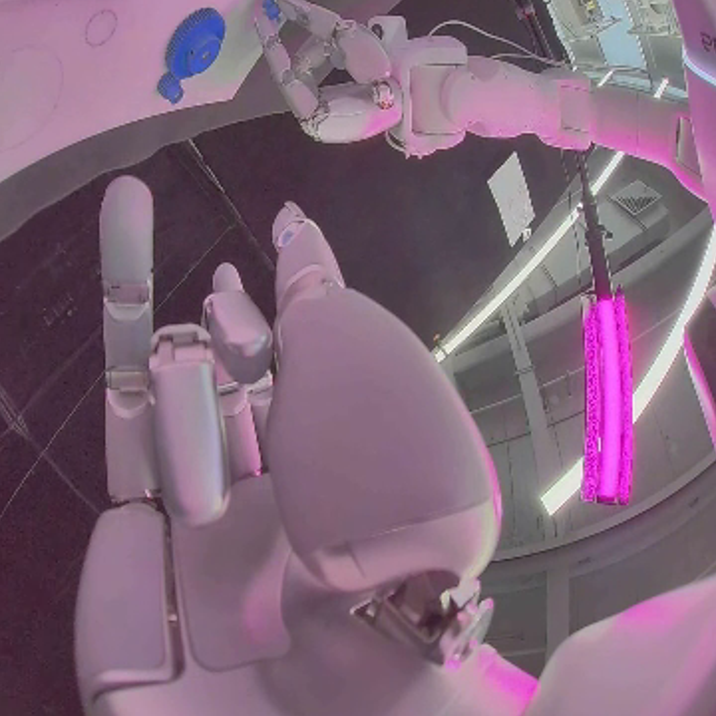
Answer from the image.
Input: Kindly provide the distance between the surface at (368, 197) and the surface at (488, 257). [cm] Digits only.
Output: 61.1
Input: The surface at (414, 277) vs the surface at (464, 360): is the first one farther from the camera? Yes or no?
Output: no
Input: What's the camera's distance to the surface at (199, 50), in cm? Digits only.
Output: 13.2
